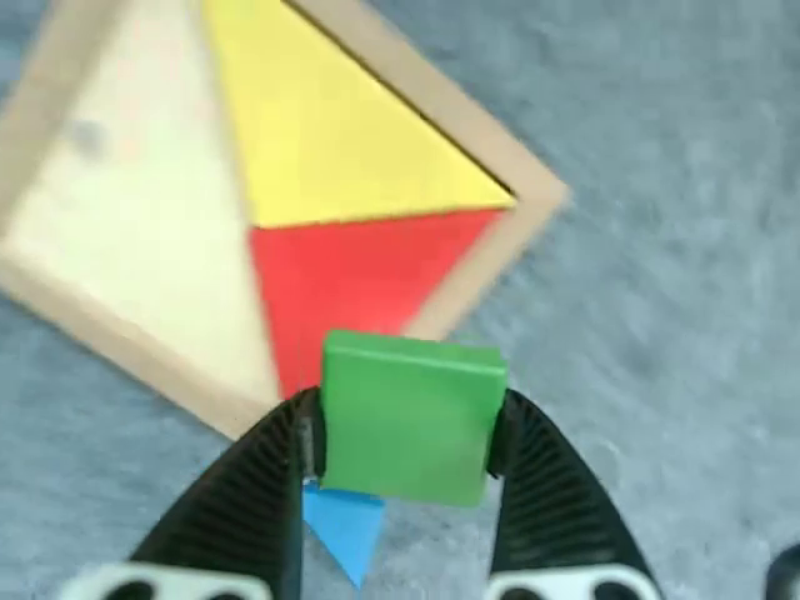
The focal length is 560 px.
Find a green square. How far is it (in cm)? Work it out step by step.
Location: (411, 419)
Edges: (321, 408), (494, 429)
Span in the image = √((494 − 321)² + (429 − 408)²) = 174 px
Physical span ≈ 3.7 cm
Distance = focal length × physical span ÷ span in the image = 560 × 3.7 ÷ 174 = 11.9 cm
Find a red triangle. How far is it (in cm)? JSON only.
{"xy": [361, 283], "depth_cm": 15.6}
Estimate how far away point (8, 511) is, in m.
0.20
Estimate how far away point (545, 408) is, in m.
0.18
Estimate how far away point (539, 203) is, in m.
0.15
